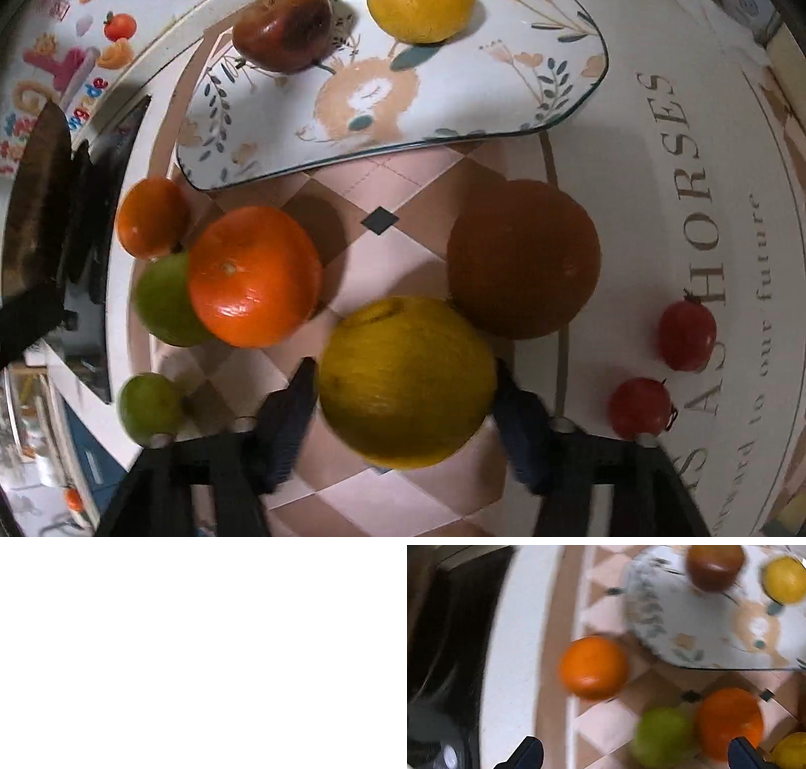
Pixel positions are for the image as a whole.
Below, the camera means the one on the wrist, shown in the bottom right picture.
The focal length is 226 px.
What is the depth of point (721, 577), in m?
0.185
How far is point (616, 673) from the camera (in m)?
0.192
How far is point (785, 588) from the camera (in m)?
0.182
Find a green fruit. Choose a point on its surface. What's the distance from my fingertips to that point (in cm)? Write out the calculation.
Where the fingertips would meet: at (633, 730), depth ≈ 13.1 cm
Green fruit: at (663, 738), depth ≈ 16.2 cm
Forward = object depth - fingertip depth = 16.2 - 13.1 = 3.1 cm
Right of the fingertips ≈ 2.2 cm
Down from the fingertips ≈ 1.5 cm
Total distance = sqrt(forward^2 + right^2 + down^2) = sqrt(3.1^2 + 2.2^2 + 1.5^2) = 4.1 cm
